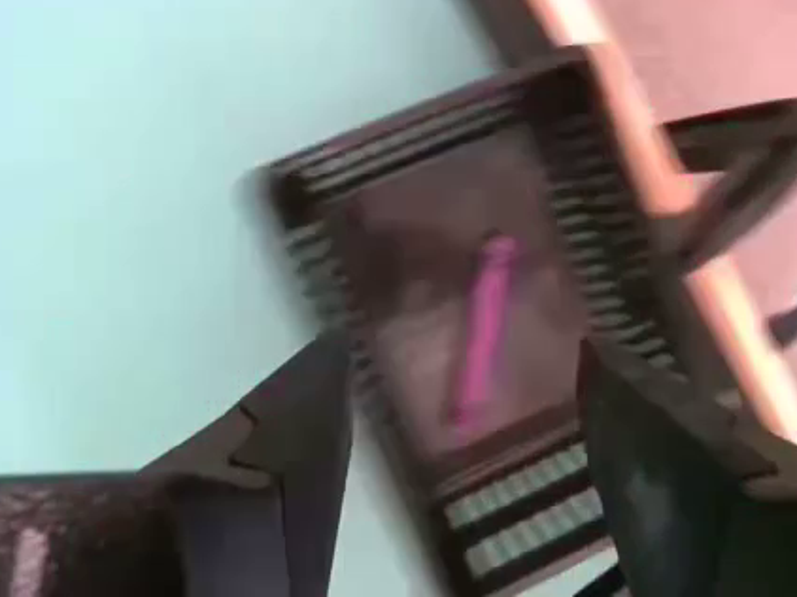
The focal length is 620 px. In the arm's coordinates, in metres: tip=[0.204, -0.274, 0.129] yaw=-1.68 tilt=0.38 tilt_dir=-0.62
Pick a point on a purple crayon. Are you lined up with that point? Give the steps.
Purple crayon: at (482, 322)
Where the gripper would land: (380, 298)
Gap right in the picture ~ 0.039 m
Gap up in the picture ~ -0.009 m
Picture right, in the arm's axes = (cos(yaw), sin(yaw)) = (cos(-1.68), sin(-1.68)) = (-0.109, -0.994)
Picture up, in the arm's axes = (-sin(yaw), cos(yaw)) = (0.994, -0.109)
Move = gap right * picture right + gap up * picture up = 0.039 * (-0.109, -0.994) + (-0.009) * (0.994, -0.109) = (-0.013, -0.038) m
New position = tip + move = (0.204, -0.274) + (-0.013, -0.038) = (0.191, -0.312) m
Length of the move = sqrt((-0.013)**2 + (-0.038)**2) = 0.040 m
Lined up (within 0.02 m)? 0.040 >= 0.02, so no
